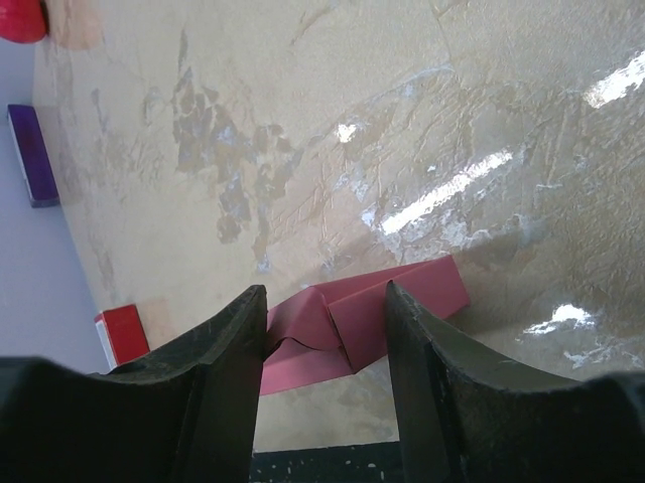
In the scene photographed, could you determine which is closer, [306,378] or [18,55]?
[306,378]

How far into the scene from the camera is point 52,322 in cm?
68.9

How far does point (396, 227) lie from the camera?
204 mm

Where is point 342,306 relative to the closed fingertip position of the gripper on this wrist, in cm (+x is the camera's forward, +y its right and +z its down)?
(-1.4, 0.5, 0.2)

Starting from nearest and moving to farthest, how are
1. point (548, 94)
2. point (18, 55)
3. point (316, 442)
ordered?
point (548, 94), point (316, 442), point (18, 55)

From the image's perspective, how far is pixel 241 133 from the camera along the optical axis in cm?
28.3

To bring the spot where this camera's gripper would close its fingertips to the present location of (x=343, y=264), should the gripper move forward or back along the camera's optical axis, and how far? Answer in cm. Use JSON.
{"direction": "forward", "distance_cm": 8.8}

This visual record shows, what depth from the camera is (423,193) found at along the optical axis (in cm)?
18.9

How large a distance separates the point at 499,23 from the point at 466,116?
0.035 metres

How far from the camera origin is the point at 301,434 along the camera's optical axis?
30.9cm

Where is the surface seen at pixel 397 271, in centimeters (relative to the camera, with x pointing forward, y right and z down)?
(16.3, 2.7, 1.0)

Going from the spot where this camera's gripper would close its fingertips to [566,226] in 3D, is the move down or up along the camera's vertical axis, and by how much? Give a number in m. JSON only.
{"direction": "up", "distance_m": 0.026}

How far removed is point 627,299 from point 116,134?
0.503m

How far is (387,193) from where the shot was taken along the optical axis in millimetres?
204

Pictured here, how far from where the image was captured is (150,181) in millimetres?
417

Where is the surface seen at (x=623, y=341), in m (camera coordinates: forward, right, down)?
(0.143, 0.107, 0.034)

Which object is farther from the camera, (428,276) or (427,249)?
(427,249)

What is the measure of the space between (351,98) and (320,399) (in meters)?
0.202

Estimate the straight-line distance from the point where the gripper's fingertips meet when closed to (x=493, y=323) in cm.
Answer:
8.1

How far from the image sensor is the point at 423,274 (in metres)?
0.165

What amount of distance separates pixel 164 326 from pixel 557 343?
1.420ft

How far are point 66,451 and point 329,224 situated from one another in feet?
0.670

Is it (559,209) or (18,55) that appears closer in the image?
(559,209)

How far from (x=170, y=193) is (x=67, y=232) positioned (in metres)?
0.510

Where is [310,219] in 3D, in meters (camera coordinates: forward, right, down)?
(0.250, -0.012, -0.017)

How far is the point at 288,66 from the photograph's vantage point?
0.236 metres

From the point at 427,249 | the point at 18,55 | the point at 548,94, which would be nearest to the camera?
the point at 548,94
